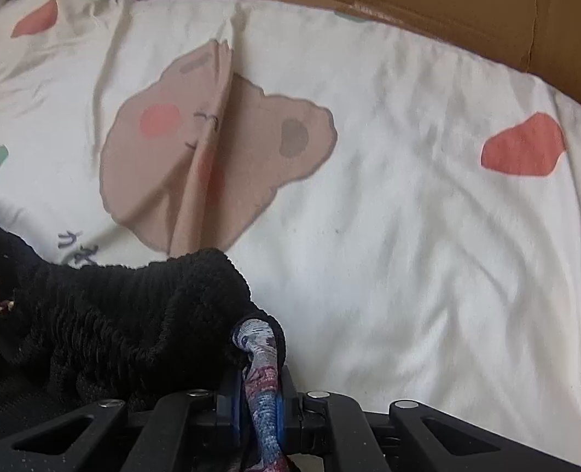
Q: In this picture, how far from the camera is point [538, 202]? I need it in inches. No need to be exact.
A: 9 in
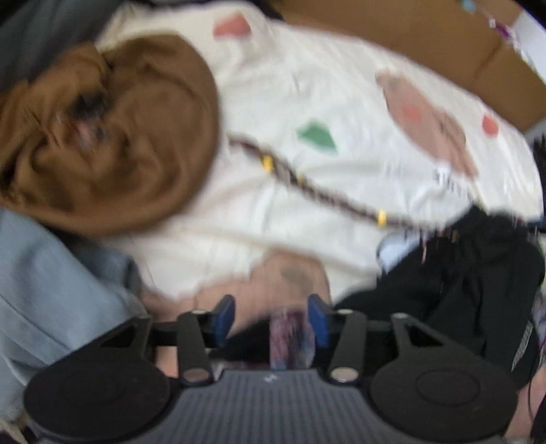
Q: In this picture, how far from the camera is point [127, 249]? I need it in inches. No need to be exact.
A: 8 in
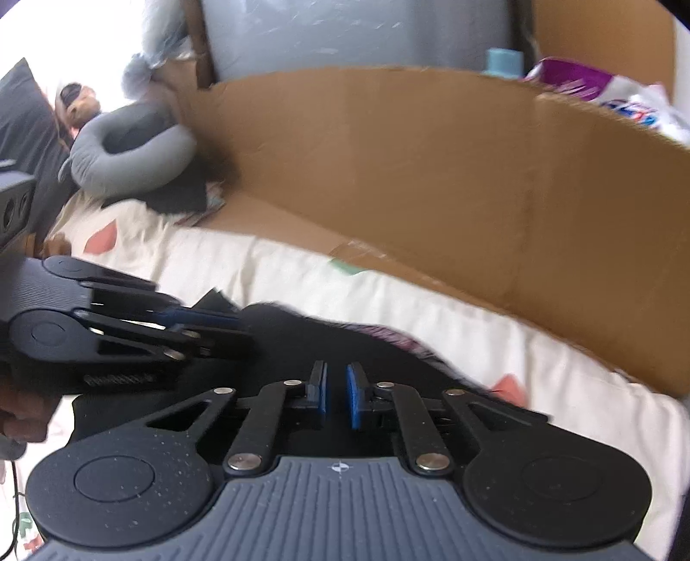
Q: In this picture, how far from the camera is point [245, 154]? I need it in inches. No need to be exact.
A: 20 in
